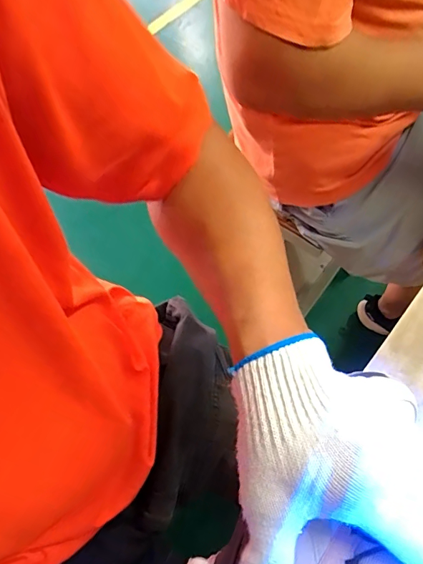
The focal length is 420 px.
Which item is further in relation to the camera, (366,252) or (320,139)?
(366,252)

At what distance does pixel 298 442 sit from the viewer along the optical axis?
8.33 inches

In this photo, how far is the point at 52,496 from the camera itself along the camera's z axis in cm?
35.5

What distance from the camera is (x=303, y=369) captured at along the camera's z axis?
23.8cm

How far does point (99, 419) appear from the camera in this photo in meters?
0.37

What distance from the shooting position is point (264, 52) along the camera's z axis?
1.487ft

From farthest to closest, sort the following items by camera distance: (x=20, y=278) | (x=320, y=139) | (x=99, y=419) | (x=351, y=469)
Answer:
(x=320, y=139) → (x=99, y=419) → (x=20, y=278) → (x=351, y=469)

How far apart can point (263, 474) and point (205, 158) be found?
0.790 feet

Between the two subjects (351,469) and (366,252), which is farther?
(366,252)

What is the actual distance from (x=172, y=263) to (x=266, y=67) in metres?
0.27

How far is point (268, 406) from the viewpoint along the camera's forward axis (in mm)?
227

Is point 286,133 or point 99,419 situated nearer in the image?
point 99,419

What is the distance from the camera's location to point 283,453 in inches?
8.36

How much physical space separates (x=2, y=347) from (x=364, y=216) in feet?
2.02

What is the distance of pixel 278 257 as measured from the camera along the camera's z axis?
309 mm

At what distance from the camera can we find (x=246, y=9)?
0.44 m

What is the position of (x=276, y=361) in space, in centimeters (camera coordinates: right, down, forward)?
(4.0, 5.0, 24.3)

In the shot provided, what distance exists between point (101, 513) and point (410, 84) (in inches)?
21.88

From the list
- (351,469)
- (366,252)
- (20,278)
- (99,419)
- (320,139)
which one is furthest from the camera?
(366,252)

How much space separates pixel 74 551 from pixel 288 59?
21.31 inches

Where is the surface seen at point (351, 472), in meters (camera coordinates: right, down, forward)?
(0.074, 0.102, 0.197)

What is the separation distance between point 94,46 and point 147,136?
0.05m

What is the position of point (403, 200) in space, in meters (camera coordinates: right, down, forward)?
(0.329, -0.131, 0.712)
